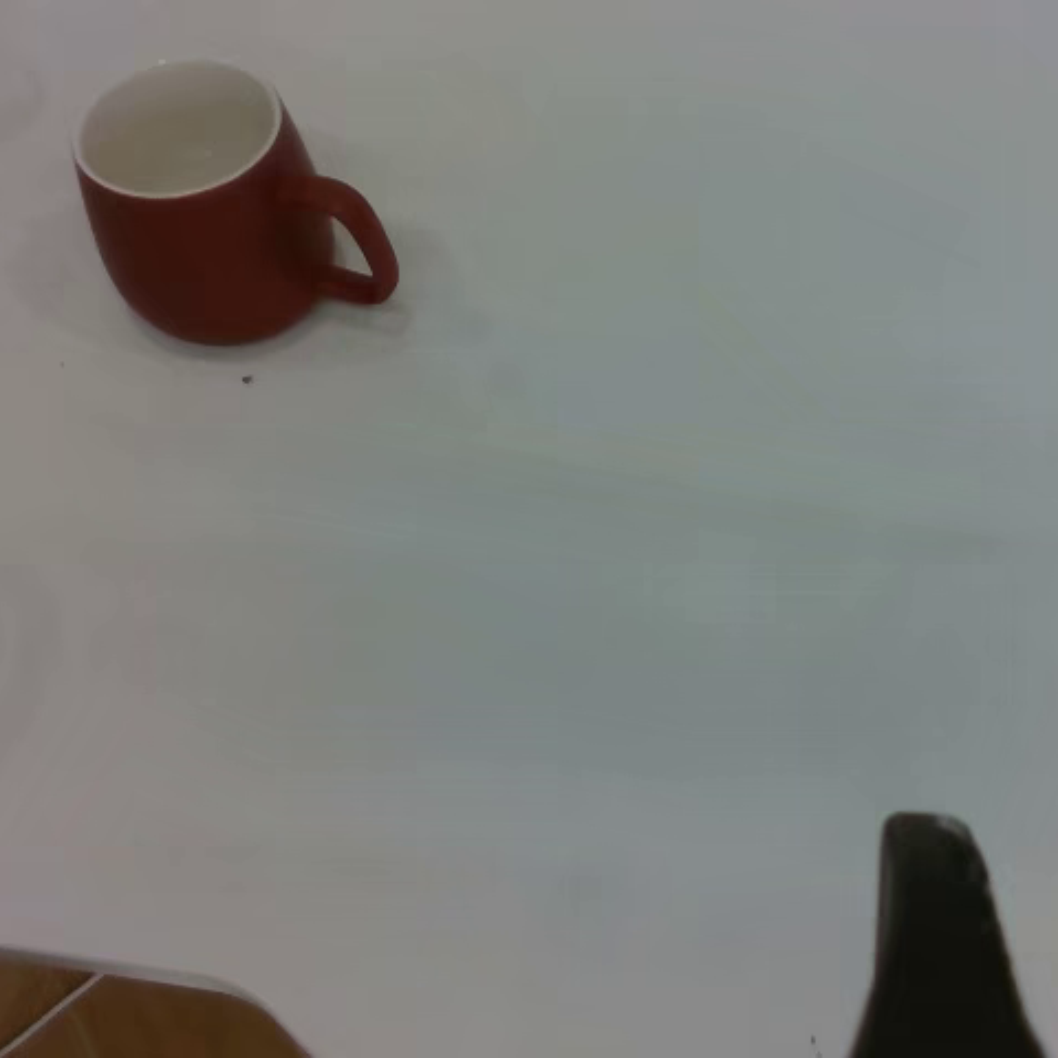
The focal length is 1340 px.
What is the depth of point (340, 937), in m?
0.458
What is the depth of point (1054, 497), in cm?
55.4
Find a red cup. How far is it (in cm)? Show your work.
Position in the image: (192, 219)
Edge pixels: (95, 242), (315, 169)
Size in the image = √((315 - 95)² + (242 - 169)²) = 232 px
Actual size ≈ 9.0 cm
Distance = focal length · actual size / size in the image = 1340 · 9.0 / 232 = 52.0 cm
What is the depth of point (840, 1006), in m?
0.448
